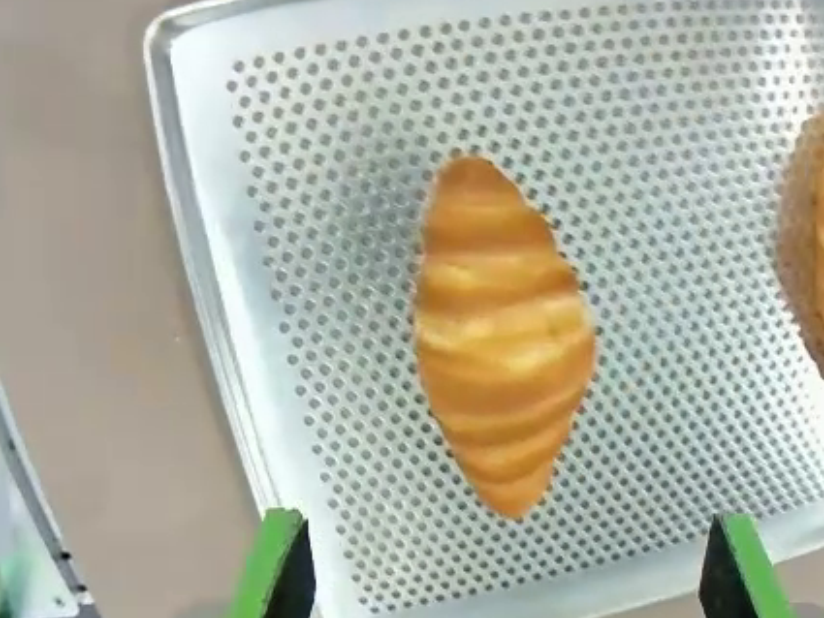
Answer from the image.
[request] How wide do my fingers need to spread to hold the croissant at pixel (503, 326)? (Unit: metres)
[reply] 0.066 metres
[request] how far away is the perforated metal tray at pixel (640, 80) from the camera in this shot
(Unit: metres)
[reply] 0.273 metres
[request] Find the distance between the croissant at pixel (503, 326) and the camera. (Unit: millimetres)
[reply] 245 millimetres
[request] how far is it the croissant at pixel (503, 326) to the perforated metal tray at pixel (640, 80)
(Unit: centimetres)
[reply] 11.9 centimetres
